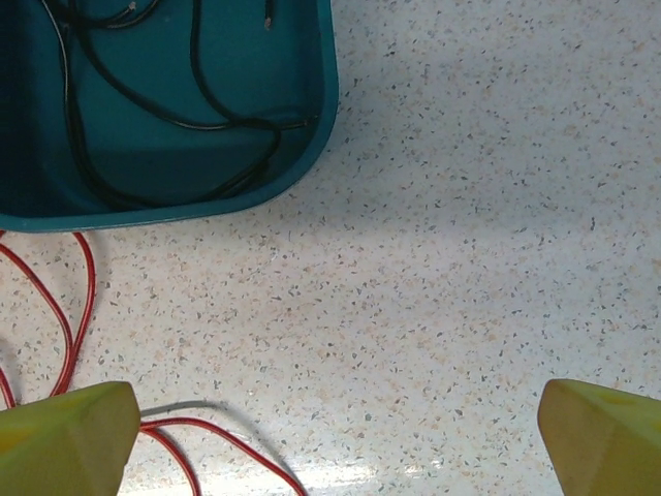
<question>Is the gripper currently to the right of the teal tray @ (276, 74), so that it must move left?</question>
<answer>Yes.</answer>
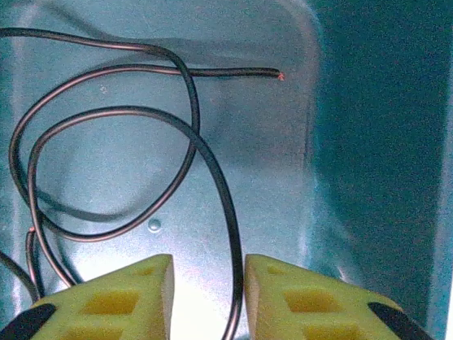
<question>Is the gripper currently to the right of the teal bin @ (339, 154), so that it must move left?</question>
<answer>No.</answer>
